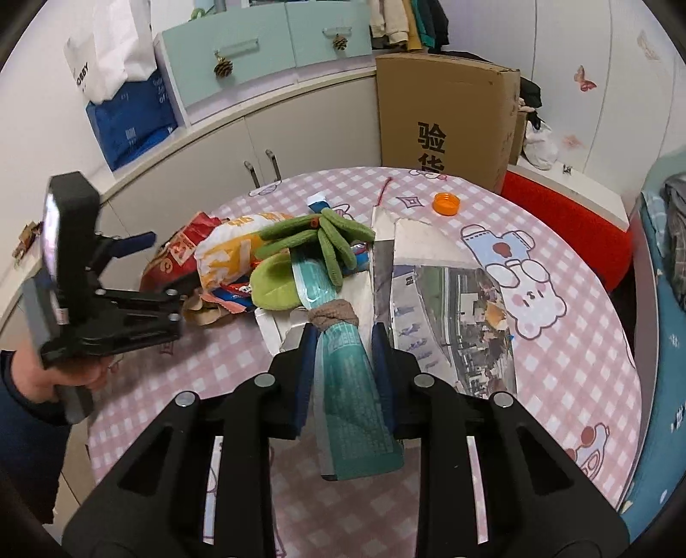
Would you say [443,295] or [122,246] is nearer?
[443,295]

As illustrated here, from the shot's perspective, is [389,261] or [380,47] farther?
[380,47]

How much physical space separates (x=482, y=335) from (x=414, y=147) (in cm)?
84.6

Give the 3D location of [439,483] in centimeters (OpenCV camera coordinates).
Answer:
(2.1, 4.8, 4.0)

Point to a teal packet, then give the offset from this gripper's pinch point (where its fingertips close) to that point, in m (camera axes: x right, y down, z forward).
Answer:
(347, 386), offset (0.000, 0.015, -0.024)

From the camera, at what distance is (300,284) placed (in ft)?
0.511

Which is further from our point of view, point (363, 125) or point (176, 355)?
point (363, 125)

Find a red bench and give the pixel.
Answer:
(566,222)

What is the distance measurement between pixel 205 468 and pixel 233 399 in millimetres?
25

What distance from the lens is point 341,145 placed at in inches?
32.32

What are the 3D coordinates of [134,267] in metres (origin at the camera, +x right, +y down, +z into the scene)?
(-0.507, 0.007, 0.490)

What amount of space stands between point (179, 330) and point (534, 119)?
136.7cm

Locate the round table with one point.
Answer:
(579,365)

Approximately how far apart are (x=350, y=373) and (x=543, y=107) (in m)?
1.464

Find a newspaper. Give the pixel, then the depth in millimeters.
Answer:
(449, 317), 153 millimeters

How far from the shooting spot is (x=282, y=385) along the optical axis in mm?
79

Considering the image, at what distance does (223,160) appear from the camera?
558mm

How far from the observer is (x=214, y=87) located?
51.1cm

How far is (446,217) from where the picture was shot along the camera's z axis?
269 mm

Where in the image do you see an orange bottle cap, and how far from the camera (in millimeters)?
(447, 202), 269 millimeters

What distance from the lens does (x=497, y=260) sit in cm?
22.2

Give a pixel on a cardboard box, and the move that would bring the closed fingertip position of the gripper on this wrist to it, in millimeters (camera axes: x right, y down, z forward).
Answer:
(441,116), offset (298, -494, 559)

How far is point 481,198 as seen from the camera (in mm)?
286
